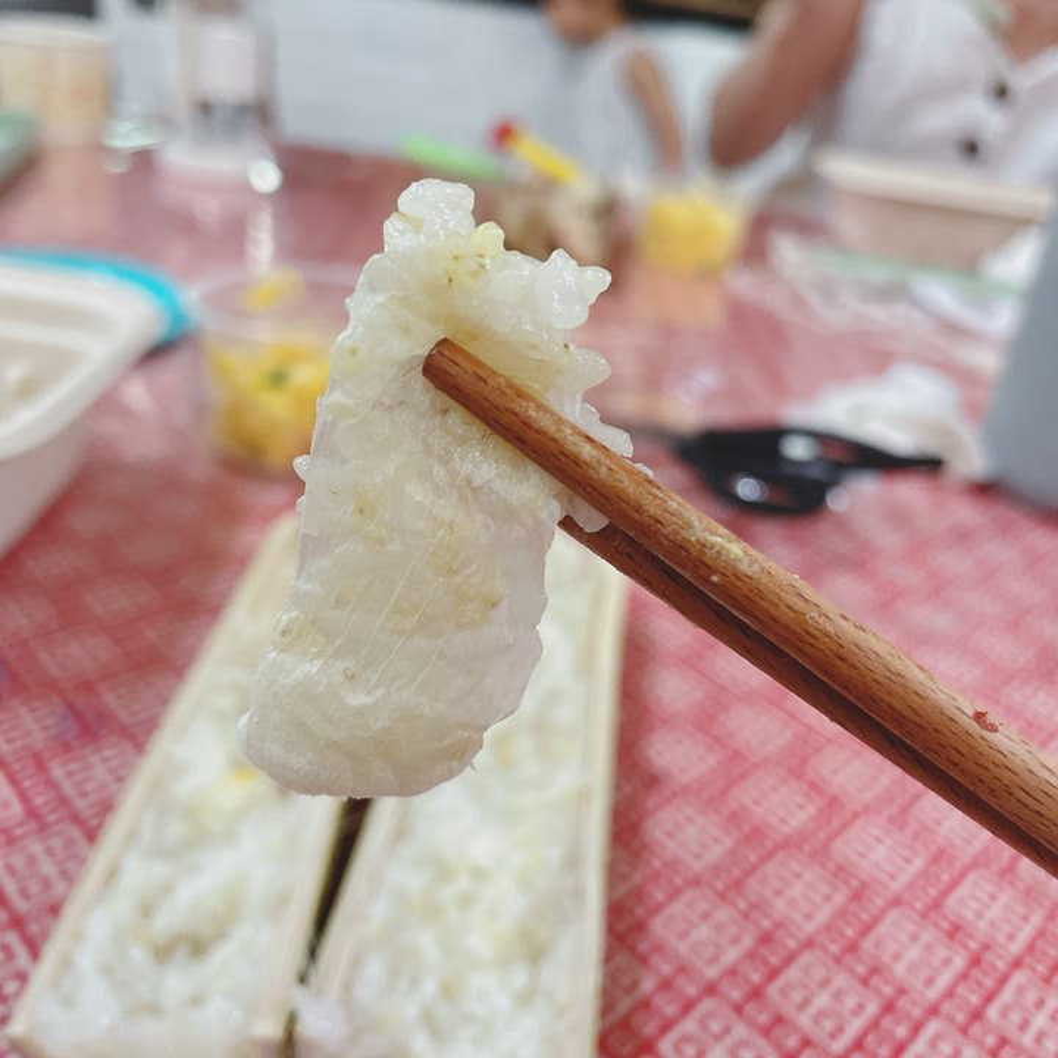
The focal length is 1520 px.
The small plastic tub at column 269, row 359, length end to end? [centimetres] Leave out the unit.
Answer:
8.3
Which is farther away in this picture, the white styrofoam container at column 925, row 210 or the white napkin at column 898, row 416?
Answer:
white styrofoam container
